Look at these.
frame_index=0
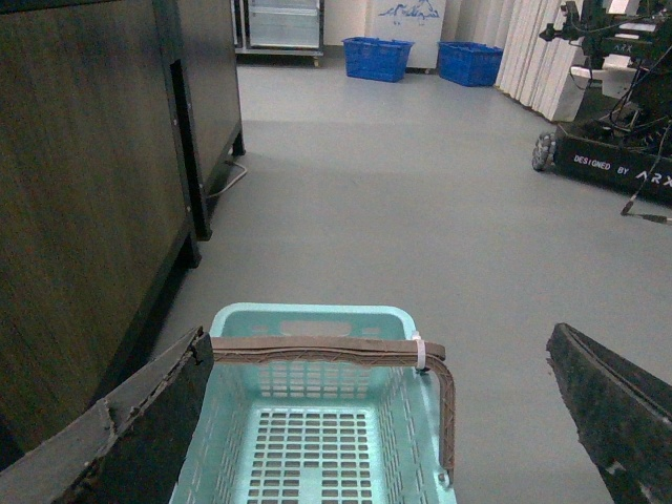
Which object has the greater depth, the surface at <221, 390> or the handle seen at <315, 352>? surface at <221, 390>
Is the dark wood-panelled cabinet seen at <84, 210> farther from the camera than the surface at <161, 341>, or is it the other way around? surface at <161, 341>
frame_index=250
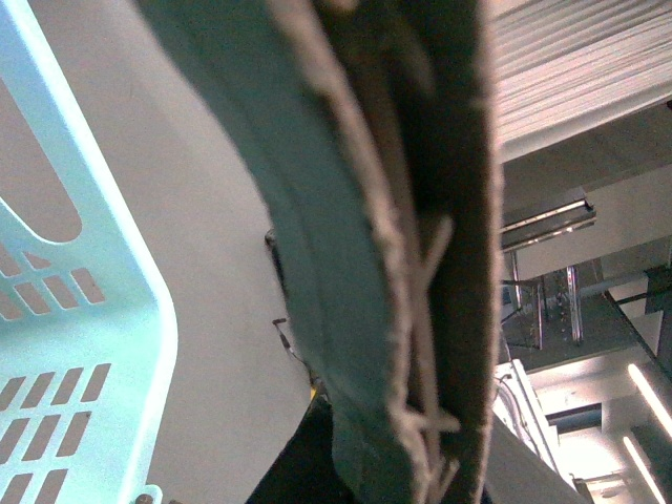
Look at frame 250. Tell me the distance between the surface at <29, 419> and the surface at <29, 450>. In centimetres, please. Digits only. 1.7
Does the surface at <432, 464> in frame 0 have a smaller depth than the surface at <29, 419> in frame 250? No
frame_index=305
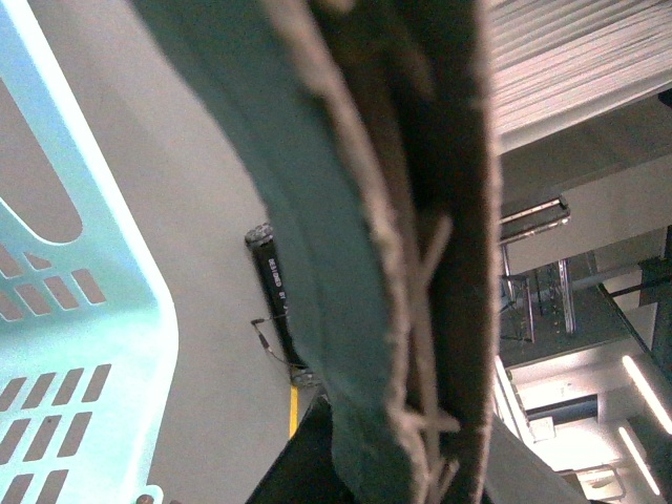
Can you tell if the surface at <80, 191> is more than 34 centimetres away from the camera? No
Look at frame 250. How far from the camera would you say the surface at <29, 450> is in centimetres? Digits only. 22.2
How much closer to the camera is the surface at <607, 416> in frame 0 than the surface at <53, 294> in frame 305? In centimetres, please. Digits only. 15.6
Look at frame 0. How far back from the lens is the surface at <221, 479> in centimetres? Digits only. 55.4
